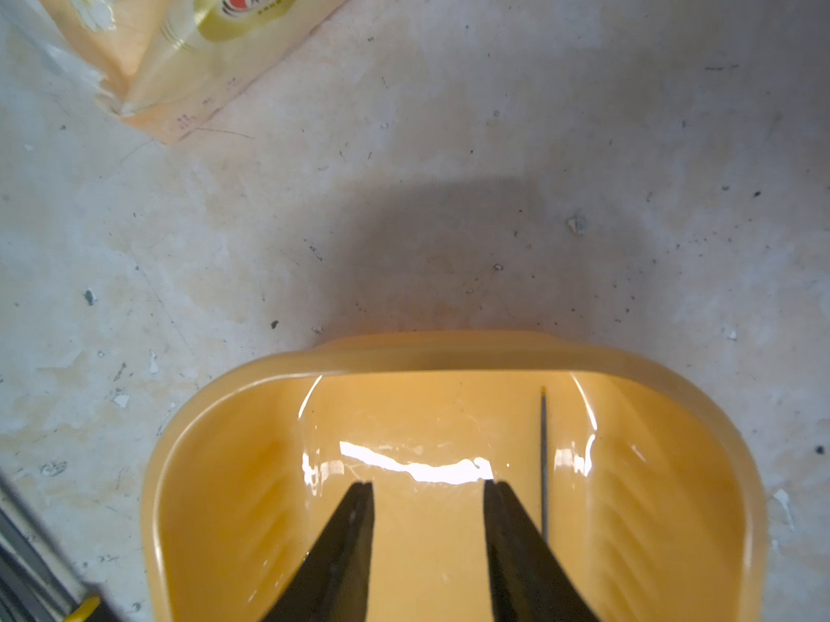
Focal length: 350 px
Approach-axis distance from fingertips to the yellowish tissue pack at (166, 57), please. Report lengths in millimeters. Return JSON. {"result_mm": 61}
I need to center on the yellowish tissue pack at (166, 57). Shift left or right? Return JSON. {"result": "left"}
